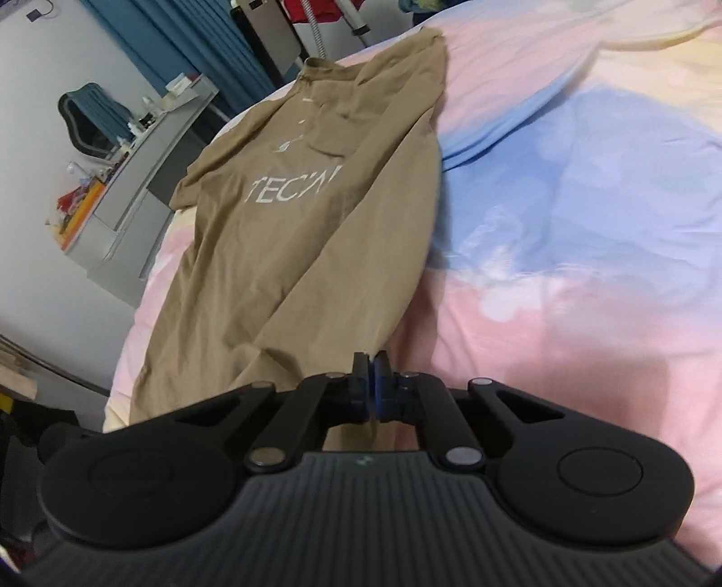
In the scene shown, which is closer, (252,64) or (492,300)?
(492,300)

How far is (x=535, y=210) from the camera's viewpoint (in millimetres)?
233

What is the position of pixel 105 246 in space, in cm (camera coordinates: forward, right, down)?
(102.7, -102.4, -14.3)

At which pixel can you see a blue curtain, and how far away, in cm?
(181, 45), 134.9 cm

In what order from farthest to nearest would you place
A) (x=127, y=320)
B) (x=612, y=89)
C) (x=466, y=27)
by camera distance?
(x=127, y=320)
(x=466, y=27)
(x=612, y=89)

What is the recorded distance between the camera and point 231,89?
1.627 m

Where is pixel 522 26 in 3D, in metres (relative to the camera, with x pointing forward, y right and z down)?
(0.362, 0.239, -0.393)

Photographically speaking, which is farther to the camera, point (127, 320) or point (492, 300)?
point (127, 320)

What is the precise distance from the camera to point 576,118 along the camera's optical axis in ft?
0.825

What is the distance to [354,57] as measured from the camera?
0.555 meters

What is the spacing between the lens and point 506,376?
18.6 centimetres

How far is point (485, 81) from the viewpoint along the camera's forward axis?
33.9 cm

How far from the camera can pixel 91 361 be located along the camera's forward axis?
1.190 m

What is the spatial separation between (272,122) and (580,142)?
1.587 feet

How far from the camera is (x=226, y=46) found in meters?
1.397

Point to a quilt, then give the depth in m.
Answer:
(564, 217), 0.217 m

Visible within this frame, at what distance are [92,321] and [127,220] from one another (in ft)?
1.902

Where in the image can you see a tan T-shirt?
(289, 235)

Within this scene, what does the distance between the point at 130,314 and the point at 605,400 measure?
180.8 centimetres

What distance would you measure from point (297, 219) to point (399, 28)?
1.511 metres

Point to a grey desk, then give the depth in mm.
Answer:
[136, 190], 1141 mm
